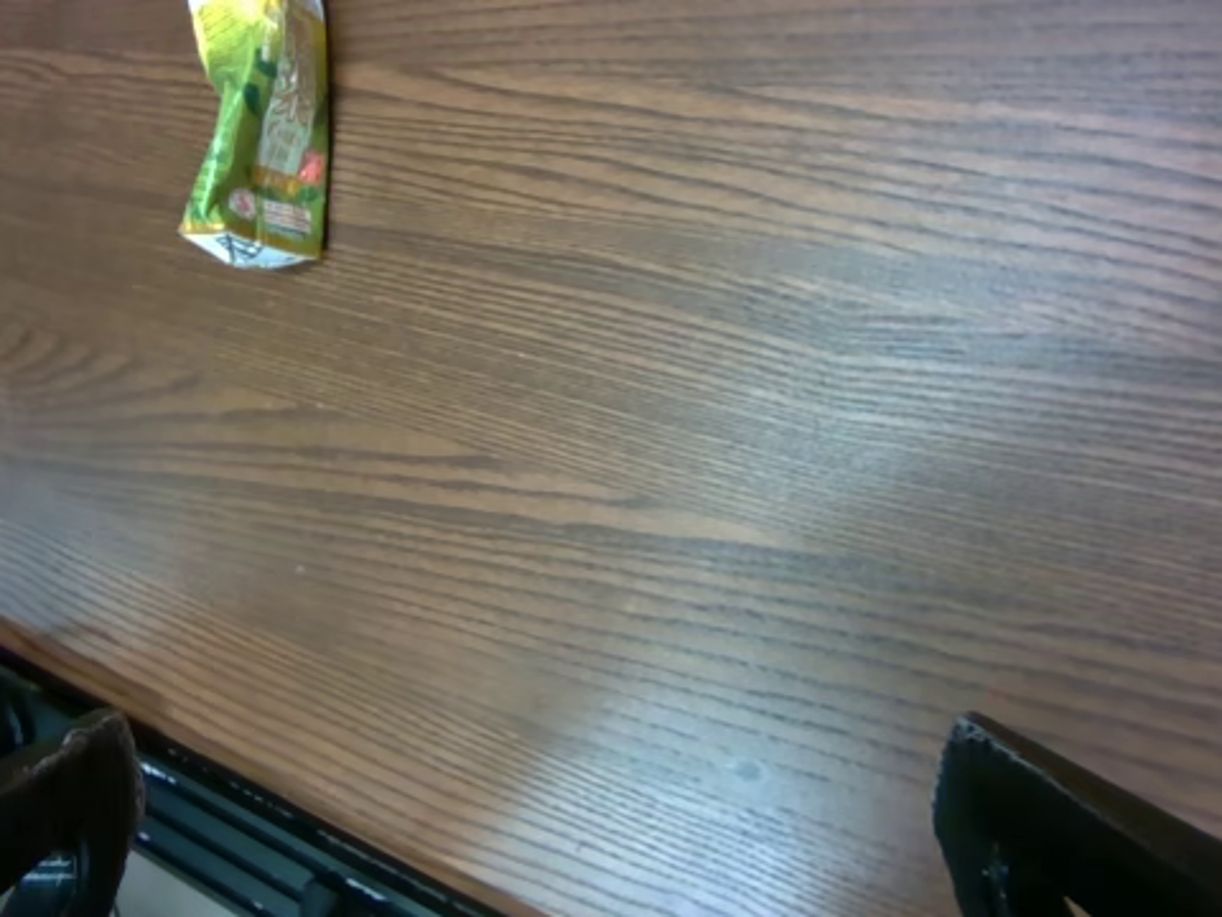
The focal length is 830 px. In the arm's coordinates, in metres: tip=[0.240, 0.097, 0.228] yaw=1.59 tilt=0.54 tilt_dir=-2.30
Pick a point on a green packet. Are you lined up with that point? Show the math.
Green packet: pixel (253, 215)
Where the gripper would land: (789, 509)
Error right in the picture ≈ -0.227 m
Error up in the picture ≈ 0.122 m
Picture right, in the arm's axes = (cos(yaw), sin(yaw)) = (cos(1.59), sin(1.59)) = (-0.019, 1.000)
Picture up, in the arm's axes = (-sin(yaw), cos(yaw)) = (-1.000, -0.019)
Move = error right × picture right + error up × picture up = -0.227 × (-0.019, 1.000) + 0.122 × (-1.000, -0.019) = (-0.118, -0.229) m
New position = tip + move = (0.240, 0.097) + (-0.118, -0.229) = (0.122, -0.132) m
Distance to move = √((-0.118)² + (-0.229)²) = 0.258 m
Lined up (within 0.02 m)? 0.258 ≥ 0.02, so no
